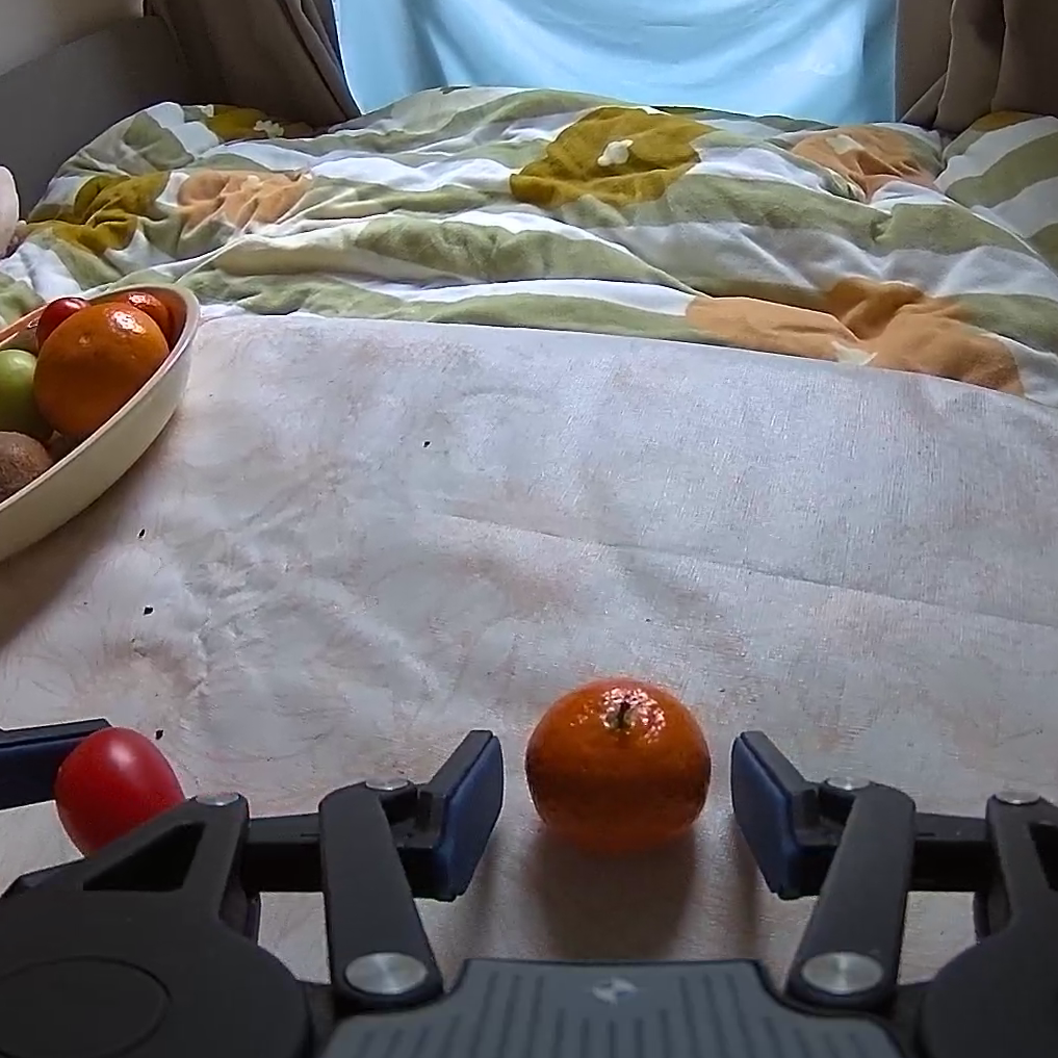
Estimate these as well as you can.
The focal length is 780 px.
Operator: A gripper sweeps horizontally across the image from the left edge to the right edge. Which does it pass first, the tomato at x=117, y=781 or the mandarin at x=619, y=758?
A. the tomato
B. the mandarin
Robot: A.
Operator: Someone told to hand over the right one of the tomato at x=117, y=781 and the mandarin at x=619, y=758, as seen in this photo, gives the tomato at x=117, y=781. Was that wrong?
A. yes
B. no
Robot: A.
